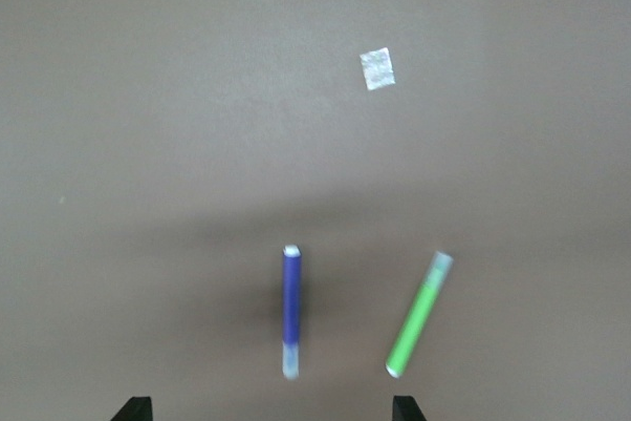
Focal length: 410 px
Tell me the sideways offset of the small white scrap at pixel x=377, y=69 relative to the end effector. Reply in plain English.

The left-right offset of the small white scrap at pixel x=377, y=69 with respect to the end effector is 8 cm to the right.

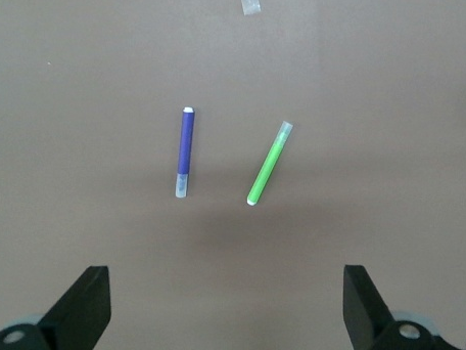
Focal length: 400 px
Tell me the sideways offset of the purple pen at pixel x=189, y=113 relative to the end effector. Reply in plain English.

The left-right offset of the purple pen at pixel x=189, y=113 with respect to the end effector is 8 cm to the left.

